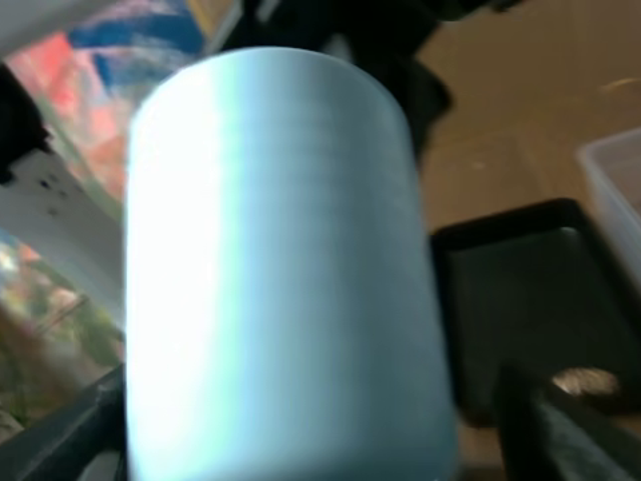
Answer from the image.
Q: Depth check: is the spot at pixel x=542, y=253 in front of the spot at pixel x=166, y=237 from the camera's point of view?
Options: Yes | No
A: No
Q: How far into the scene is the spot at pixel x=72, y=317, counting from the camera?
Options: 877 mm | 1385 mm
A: 1385 mm
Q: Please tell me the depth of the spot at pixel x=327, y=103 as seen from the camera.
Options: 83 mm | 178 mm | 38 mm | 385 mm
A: 83 mm
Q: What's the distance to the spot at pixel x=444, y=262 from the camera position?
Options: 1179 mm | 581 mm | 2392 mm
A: 581 mm
